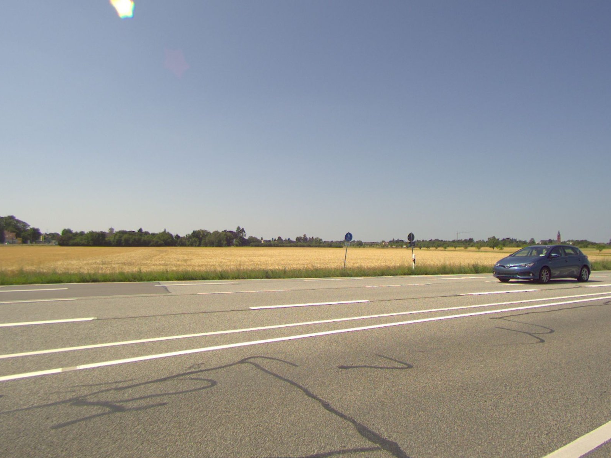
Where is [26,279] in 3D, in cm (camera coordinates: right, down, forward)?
(-1080, 190, 1420)

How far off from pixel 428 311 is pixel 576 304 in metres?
3.92

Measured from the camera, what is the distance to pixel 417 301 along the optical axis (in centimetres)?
879

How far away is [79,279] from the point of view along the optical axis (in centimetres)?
1495

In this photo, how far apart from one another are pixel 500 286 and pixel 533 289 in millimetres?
925

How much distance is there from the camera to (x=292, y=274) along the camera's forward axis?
59.0ft

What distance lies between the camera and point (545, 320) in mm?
7017

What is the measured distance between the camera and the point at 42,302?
27.1 ft

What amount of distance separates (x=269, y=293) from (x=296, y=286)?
1917 mm

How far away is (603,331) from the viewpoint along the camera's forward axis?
6.28m

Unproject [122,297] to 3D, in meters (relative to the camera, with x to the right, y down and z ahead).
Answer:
(-4.56, 1.64, 9.24)

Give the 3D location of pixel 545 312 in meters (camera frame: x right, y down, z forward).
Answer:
(4.91, 1.64, 7.83)

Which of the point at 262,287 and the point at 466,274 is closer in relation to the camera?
the point at 262,287

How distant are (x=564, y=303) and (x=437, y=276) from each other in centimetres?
804

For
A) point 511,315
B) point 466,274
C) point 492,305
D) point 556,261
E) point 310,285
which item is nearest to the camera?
point 511,315

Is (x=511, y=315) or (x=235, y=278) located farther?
(x=235, y=278)

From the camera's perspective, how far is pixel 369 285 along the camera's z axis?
12.5 meters

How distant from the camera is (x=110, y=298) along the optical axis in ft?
30.1

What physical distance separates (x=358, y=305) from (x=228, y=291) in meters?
4.12

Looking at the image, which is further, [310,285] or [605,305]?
[310,285]

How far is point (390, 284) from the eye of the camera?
42.3 feet

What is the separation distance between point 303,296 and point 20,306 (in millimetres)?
6201

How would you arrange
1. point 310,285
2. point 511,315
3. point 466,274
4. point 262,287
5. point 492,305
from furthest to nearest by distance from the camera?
point 466,274 → point 310,285 → point 262,287 → point 492,305 → point 511,315
